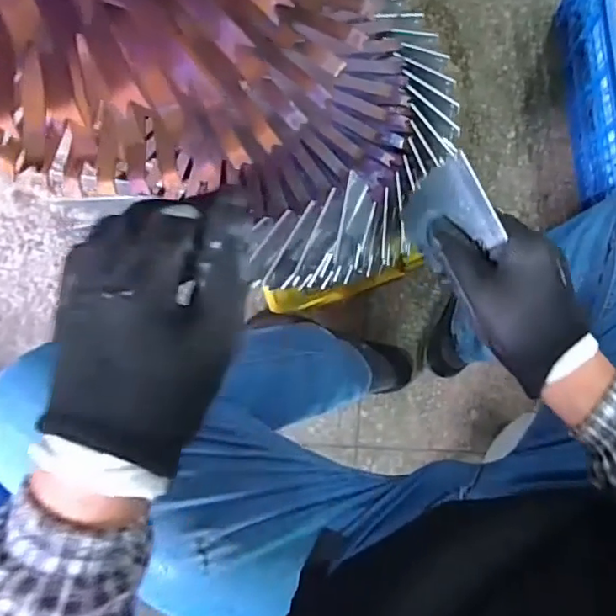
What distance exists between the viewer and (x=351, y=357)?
776 millimetres

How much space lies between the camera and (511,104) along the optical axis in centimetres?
84.3

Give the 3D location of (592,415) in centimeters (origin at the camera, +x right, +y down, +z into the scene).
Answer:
(18.6, 7.0, 34.3)

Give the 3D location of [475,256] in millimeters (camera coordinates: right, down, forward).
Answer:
(121, -37, 377)

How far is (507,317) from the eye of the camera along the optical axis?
364 millimetres

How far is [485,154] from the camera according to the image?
2.825 ft

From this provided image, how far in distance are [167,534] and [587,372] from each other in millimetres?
353

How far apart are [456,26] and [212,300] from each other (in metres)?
0.767

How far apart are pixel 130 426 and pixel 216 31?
19.4 cm

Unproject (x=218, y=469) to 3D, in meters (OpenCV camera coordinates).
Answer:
(-0.068, 0.136, 0.549)

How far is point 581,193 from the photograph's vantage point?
809 mm

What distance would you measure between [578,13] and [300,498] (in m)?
0.730

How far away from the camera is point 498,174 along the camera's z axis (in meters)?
0.864

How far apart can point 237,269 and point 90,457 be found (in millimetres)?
107

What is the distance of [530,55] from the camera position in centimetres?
82.4

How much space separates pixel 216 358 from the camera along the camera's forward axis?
0.311 metres

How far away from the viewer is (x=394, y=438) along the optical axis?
91.6cm
